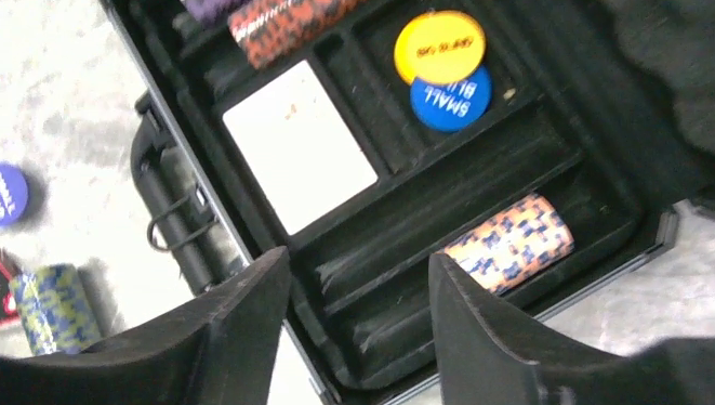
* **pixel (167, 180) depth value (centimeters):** 32.3
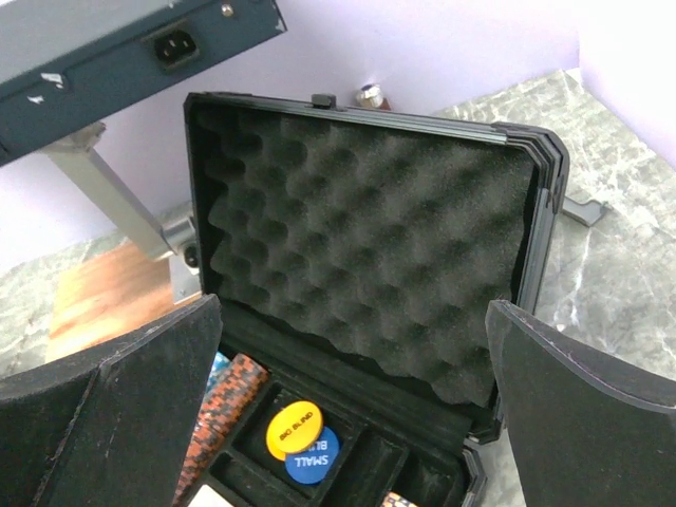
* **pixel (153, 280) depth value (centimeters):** 60.6
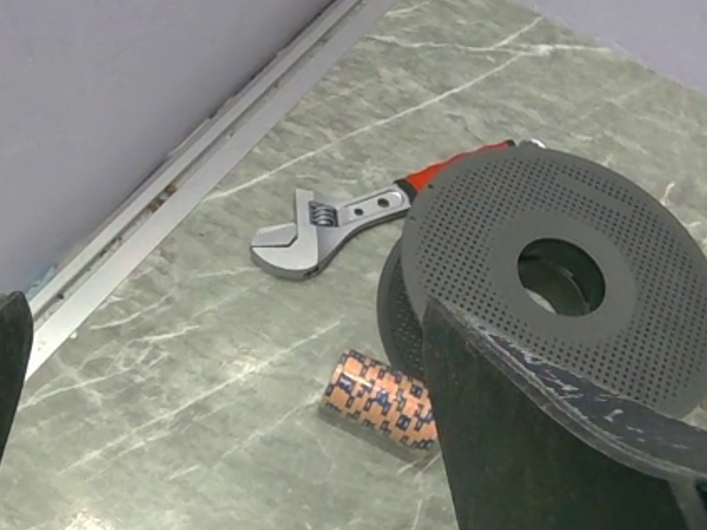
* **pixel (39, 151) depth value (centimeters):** 40.9
